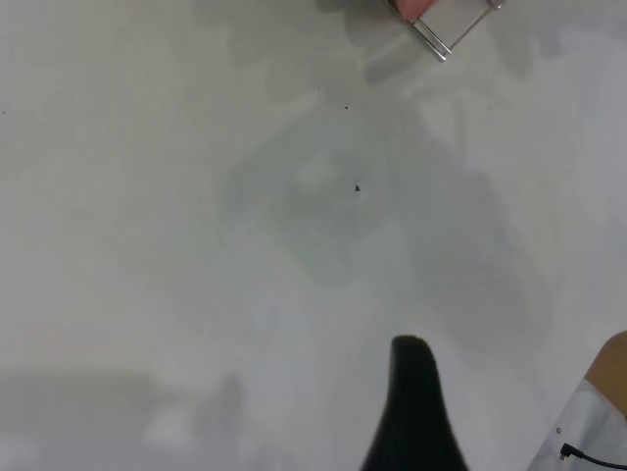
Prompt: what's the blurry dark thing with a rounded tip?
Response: probably a gripper finger

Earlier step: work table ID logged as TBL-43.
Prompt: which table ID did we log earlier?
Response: The logged table ID was TBL-43.

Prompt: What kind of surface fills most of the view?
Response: smooth light grey surface

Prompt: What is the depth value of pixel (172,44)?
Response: Roughly 43.5 centimetres from the viewpoint.

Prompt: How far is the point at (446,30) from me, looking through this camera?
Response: I'd estimate 52.5 centimetres.

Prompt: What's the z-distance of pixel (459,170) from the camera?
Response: I'd say 49.9 centimetres.

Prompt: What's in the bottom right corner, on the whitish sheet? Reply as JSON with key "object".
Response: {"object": "black cable with a plug end"}

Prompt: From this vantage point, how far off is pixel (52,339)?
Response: It's 36.6 centimetres away.

